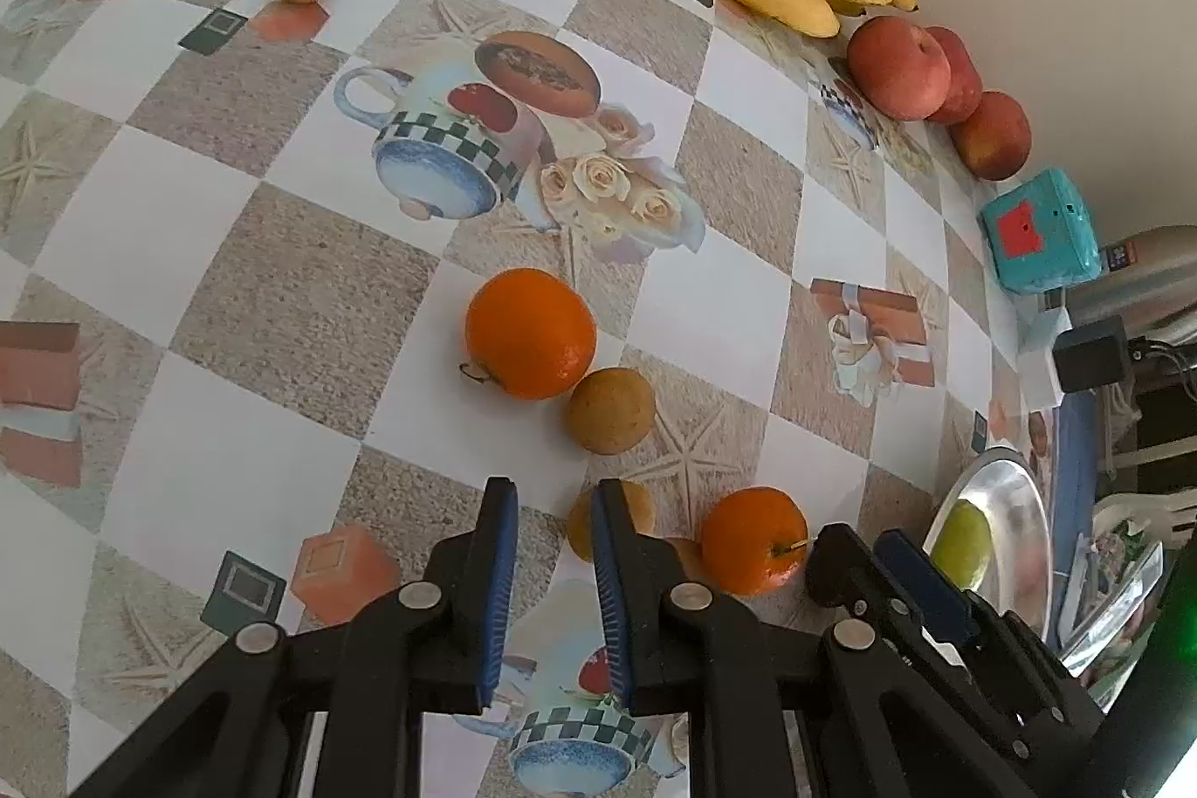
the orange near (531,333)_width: 35 millimeters.
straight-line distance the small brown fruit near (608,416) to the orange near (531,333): 32 millimeters.
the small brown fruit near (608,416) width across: 24 millimeters.
